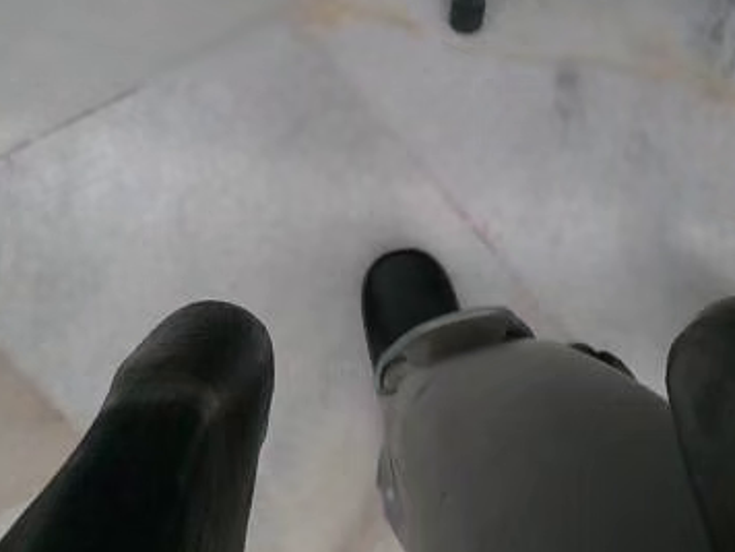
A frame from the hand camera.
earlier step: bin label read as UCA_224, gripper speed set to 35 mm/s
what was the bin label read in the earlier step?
the bin label was read as UCA_224.

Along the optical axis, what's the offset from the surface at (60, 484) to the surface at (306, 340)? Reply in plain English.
In this image, the surface at (306, 340) is behind the surface at (60, 484) by roughly 531 millimeters.

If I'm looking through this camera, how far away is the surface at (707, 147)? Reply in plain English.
Measured from the camera, the surface at (707, 147) is 585 millimeters away.

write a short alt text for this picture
a blurry close-up of dark, rounded gripper parts and a grey piece over a pale surface.

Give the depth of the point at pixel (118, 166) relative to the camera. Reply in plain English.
The distance between the camera and the point at pixel (118, 166) comes out to 591 millimeters.

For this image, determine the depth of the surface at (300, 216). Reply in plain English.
The surface at (300, 216) has a depth from the camera of 592 millimeters.

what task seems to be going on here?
it's hard to say for sure, but a gripper seems to be positioned over a pale surface, maybe to handle the grey piece between its fingers.

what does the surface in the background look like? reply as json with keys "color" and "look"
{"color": "pale grey", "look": "smooth and blurry with faint lines and stains"}

